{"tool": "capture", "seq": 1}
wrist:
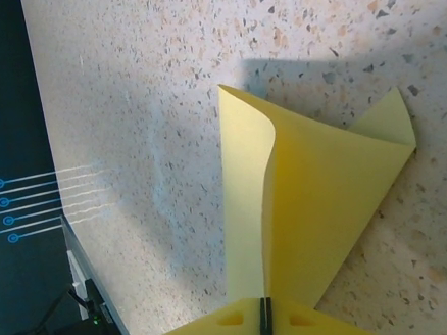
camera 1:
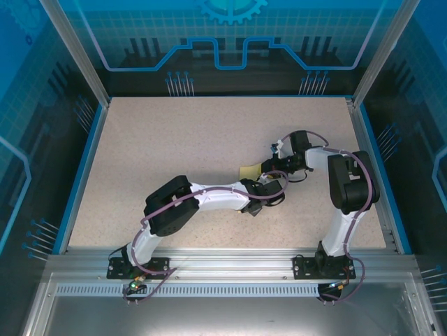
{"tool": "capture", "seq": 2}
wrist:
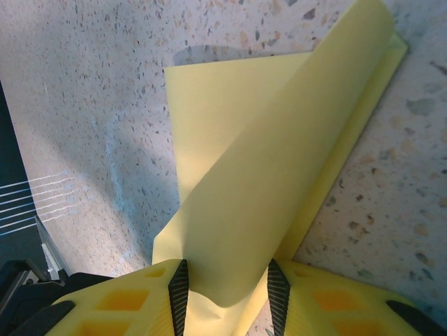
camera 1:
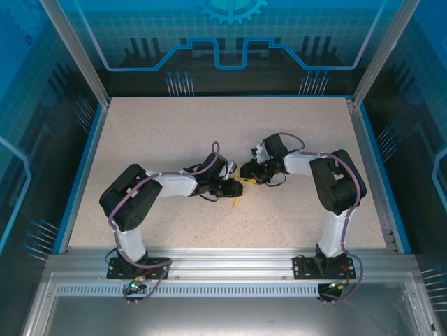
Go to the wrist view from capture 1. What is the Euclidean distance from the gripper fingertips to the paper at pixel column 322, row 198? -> Around 33 mm to the paper at pixel column 322, row 198.
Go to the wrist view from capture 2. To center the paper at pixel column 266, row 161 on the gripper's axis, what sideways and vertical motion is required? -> 10 mm to the right and 42 mm up to line up with the paper at pixel column 266, row 161.
